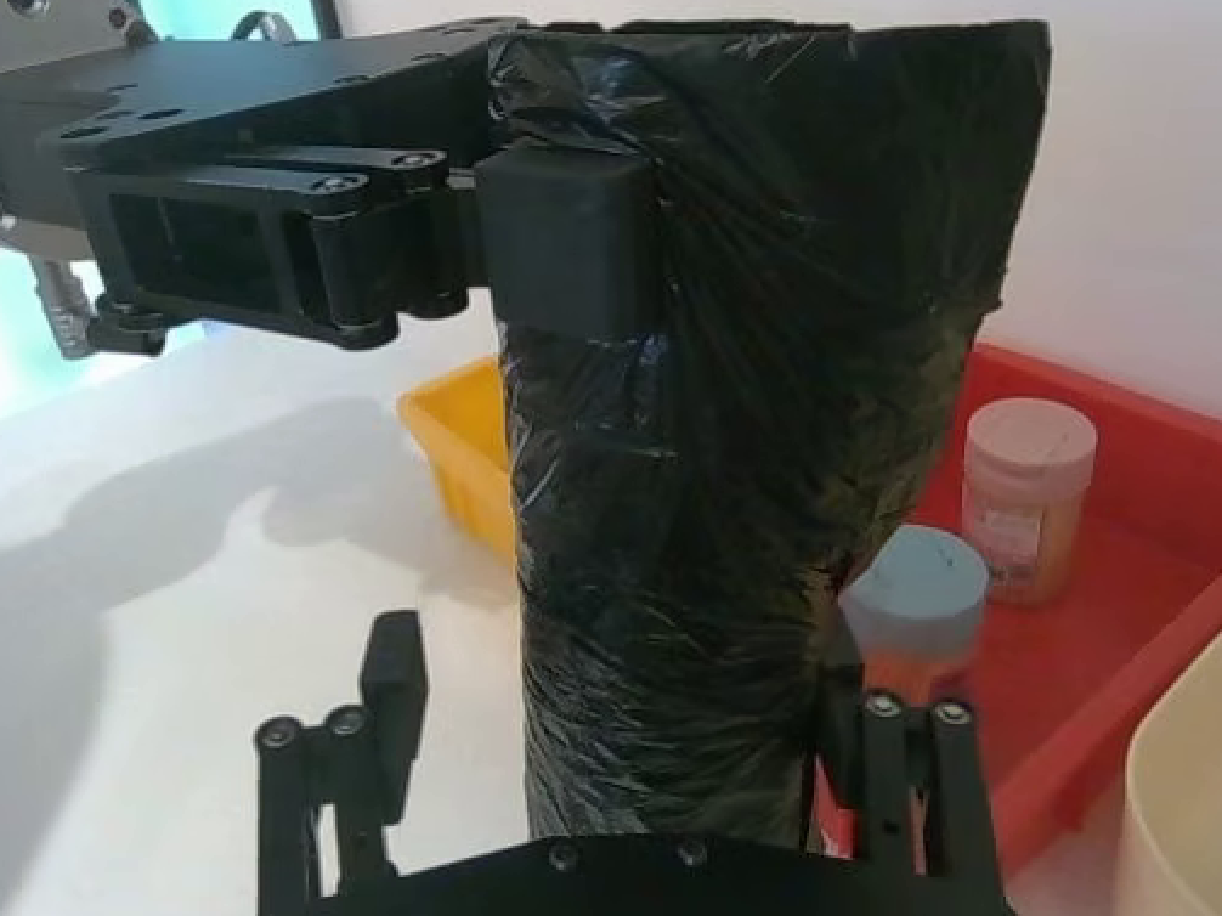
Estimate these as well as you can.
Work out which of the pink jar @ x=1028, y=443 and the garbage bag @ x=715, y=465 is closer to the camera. the garbage bag
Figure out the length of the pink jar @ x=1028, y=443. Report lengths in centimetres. about 8.9 cm
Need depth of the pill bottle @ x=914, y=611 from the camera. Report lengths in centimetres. about 32.0 cm
